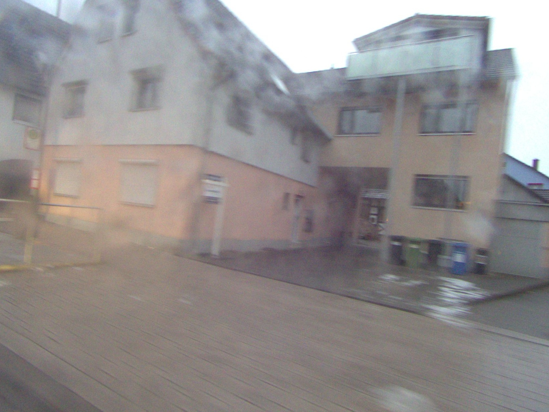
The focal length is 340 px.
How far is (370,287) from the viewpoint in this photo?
7623mm

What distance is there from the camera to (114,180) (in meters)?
10.6

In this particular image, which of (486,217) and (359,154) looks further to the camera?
(359,154)

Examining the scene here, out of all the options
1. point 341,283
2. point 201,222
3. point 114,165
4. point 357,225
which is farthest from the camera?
point 357,225

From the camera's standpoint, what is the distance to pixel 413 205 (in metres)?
14.2

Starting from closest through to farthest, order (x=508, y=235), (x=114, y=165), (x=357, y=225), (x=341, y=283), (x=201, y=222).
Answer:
(x=341, y=283), (x=201, y=222), (x=114, y=165), (x=508, y=235), (x=357, y=225)

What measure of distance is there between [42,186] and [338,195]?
44.5 ft

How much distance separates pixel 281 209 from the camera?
1341 cm

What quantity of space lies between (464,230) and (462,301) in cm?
681

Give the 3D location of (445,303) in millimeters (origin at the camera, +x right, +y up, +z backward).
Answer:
(3453, -1902, -6803)

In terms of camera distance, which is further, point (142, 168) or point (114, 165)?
point (114, 165)

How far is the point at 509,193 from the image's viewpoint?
1947cm

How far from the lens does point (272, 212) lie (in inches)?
508

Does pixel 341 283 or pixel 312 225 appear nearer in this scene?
pixel 341 283

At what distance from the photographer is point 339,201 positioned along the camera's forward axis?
18869mm

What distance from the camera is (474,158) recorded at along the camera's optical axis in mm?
12998

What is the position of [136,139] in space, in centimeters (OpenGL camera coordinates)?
(-409, 191, -1011)

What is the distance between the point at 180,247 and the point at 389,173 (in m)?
10.6

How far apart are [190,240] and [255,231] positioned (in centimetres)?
318

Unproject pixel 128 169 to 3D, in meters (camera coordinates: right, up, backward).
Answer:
(-4.45, 1.05, -10.33)

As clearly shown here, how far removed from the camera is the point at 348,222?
67.4ft

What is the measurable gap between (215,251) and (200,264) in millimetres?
519

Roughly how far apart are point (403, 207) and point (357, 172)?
3.25 m
